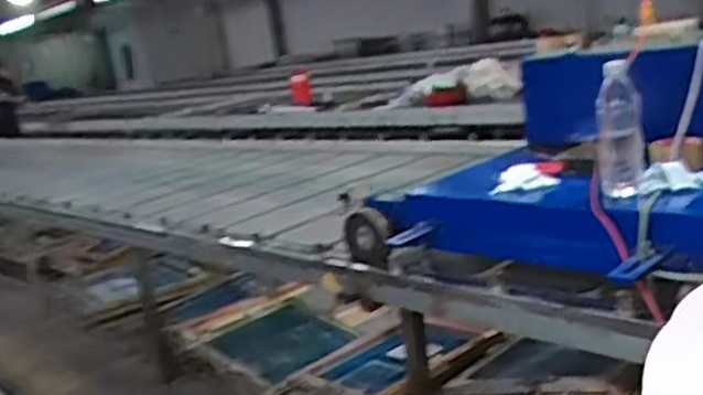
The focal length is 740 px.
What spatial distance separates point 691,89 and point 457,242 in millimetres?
424

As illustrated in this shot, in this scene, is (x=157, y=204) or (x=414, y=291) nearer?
(x=414, y=291)

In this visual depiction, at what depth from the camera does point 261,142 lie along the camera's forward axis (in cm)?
275.4

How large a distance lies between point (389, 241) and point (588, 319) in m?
0.356

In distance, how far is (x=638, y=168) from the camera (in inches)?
42.38

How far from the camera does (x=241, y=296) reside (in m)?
2.328

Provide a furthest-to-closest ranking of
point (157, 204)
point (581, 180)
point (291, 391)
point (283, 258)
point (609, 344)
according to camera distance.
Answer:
point (157, 204), point (291, 391), point (283, 258), point (581, 180), point (609, 344)

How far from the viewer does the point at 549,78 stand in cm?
139.7

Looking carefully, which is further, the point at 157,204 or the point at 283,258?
the point at 157,204

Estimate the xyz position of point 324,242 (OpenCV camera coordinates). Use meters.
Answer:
(-0.053, 0.088, 1.456)

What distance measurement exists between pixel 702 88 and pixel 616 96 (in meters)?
0.181

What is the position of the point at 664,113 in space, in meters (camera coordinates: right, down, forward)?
(0.475, -0.128, 1.119)

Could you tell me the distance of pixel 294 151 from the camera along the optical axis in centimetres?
250.9

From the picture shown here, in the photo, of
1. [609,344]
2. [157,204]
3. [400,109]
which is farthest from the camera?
[400,109]

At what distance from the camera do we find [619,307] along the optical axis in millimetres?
958

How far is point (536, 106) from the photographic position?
4.584 feet

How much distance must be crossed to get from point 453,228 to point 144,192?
1.350 meters

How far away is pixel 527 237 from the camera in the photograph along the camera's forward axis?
3.824 feet

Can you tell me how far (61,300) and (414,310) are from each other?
6.190ft

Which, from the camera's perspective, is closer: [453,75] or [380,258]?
[380,258]

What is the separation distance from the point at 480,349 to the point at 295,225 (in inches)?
20.20

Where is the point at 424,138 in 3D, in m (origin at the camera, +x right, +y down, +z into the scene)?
(0.220, -0.177, 2.218)

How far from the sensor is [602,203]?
3.488ft
